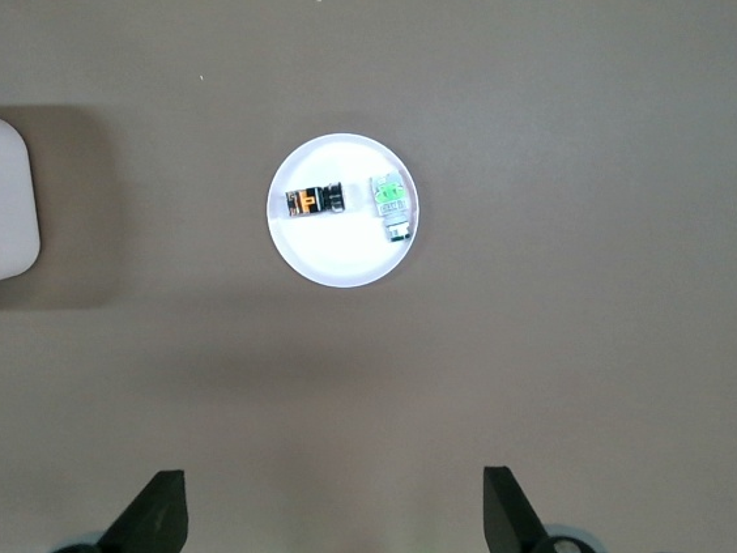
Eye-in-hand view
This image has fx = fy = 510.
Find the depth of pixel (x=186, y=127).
624 millimeters
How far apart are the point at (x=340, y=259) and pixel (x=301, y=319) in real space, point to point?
93 millimeters
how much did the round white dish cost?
Can't tell from a photo.
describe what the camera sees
Two small items, one black and orange and one pale with a green patch, sit on a round white dish on a plain grey-brown surface, with dark gripper fingers at the bottom and part of a white object at the left edge.
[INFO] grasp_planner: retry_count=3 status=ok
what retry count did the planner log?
The planner logged a retry count of 3.
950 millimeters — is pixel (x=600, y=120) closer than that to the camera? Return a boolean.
true
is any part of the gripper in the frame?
Yes, its dark fingers show at the bottom.
